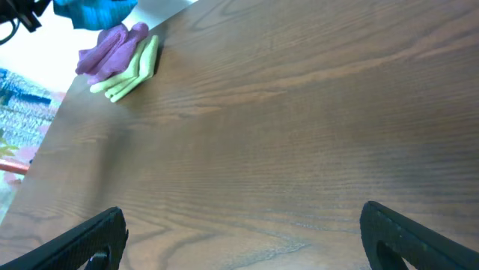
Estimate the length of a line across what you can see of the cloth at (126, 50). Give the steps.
Actual span: about 17.9 cm
Edges: (98, 82), (147, 27)
Span in the image = sqrt((147 - 98)^2 + (82 - 27)^2) = 74 px
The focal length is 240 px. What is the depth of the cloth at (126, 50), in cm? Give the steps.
Depth = focal length * actual span / span in the image = 240 * 17.9 / 74 = 58.1 cm
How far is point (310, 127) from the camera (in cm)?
27.3
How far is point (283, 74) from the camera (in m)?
0.331
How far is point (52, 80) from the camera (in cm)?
107.0
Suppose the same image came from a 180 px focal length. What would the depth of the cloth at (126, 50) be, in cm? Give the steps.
Depth = focal length * actual span / span in the image = 180 * 17.9 / 74 = 43.5 cm
